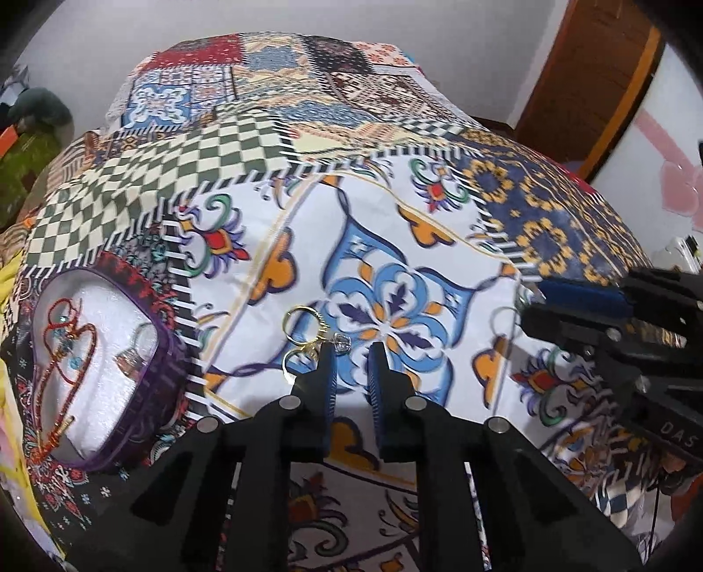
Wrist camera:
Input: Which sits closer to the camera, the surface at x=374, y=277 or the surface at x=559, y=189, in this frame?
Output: surface at x=374, y=277
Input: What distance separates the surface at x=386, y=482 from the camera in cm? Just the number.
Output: 9.3
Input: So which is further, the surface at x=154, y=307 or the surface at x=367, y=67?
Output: surface at x=367, y=67
